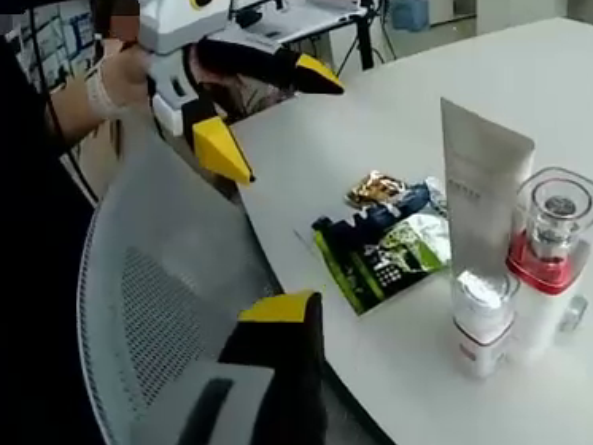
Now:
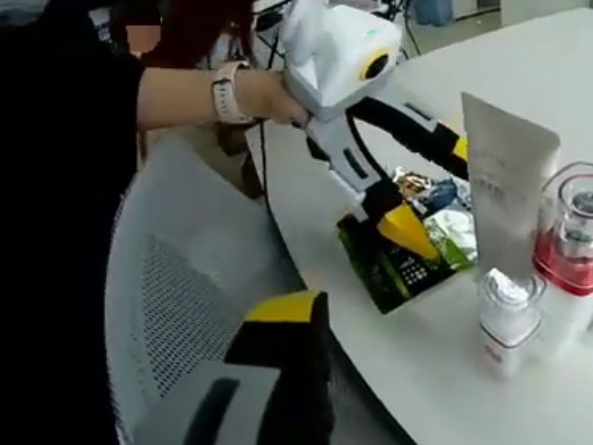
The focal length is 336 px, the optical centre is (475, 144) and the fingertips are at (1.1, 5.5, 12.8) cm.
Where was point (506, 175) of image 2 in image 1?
[481, 179]
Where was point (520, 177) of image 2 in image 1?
[495, 181]
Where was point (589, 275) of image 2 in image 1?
[560, 274]
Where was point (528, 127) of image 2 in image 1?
[503, 133]
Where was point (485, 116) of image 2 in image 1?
[462, 121]
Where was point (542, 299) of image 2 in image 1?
[516, 299]
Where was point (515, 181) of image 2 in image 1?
[490, 185]
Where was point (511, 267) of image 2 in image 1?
[484, 268]
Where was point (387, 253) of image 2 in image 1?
[360, 254]
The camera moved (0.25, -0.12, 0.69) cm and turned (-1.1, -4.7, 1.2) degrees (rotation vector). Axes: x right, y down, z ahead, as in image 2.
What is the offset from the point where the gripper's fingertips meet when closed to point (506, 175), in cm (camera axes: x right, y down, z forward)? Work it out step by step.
Same point in image 1: (481, 179)
Lens distortion: small
Without the rotation = (481, 179) rotated by (1.1, 4.7, -1.2) degrees = (509, 172)
Parallax in x = 509 − 506 = 3 px, too small to triangulate
Depth by eye ≈ 16.1 cm
Right of the camera = (x − centre x) × depth / focal length = (506 − 475) × 16.1 / 336 = 1.5 cm
Down from the camera = (y − centre y) × depth / focal length = (175 − 144) × 16.1 / 336 = 1.5 cm
Offset = (right, down, depth) − fingertips = (1.5, 1.5, 16.1) − (1.1, 5.5, 12.8) = (0.4, -4.0, 3.3) cm
Between the fingers? no
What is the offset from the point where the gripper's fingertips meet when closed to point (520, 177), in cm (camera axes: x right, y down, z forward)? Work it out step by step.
Same point in image 1: (495, 181)
Lens distortion: small
Without the rotation = (495, 181) rotated by (1.1, 4.7, -1.2) degrees = (524, 174)
Parallax in x = 524 − 520 = 4 px, too small to triangulate
Depth by eye ≈ 15.3 cm
Right of the camera = (x − centre x) × depth / focal length = (520 − 475) × 15.3 / 336 = 2.0 cm
Down from the camera = (y − centre y) × depth / focal length = (177 − 144) × 15.3 / 336 = 1.5 cm
Offset = (right, down, depth) − fingertips = (2.0, 1.5, 15.3) − (1.1, 5.5, 12.8) = (0.9, -4.0, 2.5) cm
Between the fingers? no
